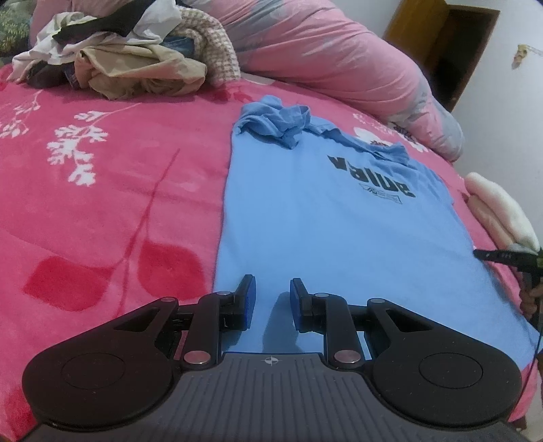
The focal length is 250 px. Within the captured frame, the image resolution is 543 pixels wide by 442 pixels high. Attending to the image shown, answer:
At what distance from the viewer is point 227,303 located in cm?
10.4

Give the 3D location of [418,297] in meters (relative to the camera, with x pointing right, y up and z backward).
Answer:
(0.146, -0.072, -0.217)

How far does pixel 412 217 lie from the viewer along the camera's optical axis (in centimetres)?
34.0

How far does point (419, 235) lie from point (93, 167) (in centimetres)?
39.1

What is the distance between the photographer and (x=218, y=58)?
0.37 m

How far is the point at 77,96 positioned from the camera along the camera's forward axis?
0.27 m

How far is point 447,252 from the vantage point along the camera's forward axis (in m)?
0.31

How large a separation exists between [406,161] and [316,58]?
0.37 metres

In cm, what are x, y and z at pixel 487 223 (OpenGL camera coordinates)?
(59.6, 0.4, -52.1)

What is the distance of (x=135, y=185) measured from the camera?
7.40 inches

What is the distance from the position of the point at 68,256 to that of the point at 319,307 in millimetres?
146

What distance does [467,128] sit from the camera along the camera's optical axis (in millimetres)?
1430

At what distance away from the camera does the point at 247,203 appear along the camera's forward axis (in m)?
0.22

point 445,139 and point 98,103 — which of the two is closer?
point 98,103

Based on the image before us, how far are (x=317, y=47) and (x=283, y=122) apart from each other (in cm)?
40.2

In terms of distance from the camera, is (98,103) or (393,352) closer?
(393,352)

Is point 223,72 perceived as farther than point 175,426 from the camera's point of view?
Yes
